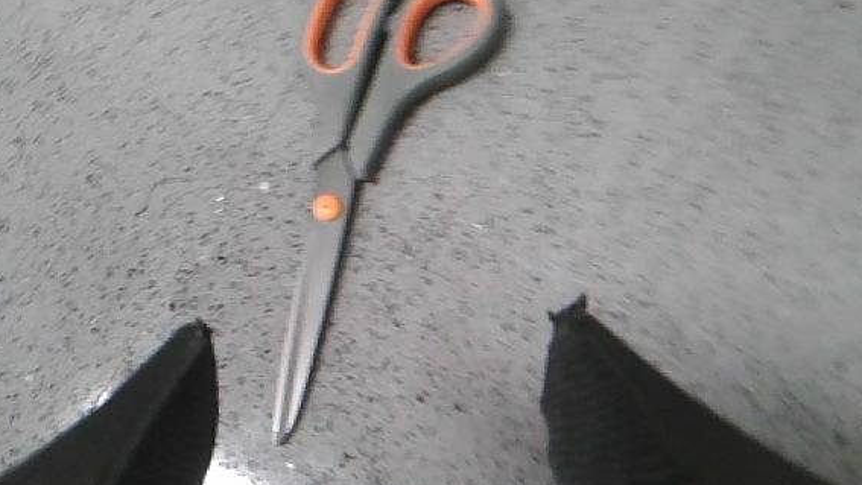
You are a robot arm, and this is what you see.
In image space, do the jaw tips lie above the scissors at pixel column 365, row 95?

No.

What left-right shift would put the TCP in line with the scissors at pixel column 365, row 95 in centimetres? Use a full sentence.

Centering the tool tip on the scissors at pixel column 365, row 95 calls for a sideways translation of 0.6 centimeters to the left.

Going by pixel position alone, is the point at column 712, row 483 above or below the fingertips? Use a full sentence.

In the photo, the point at column 712, row 483 is below the fingertips.

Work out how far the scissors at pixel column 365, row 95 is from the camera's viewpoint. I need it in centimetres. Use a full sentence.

Looking through the camera, the scissors at pixel column 365, row 95 are about 28.8 centimeters away.

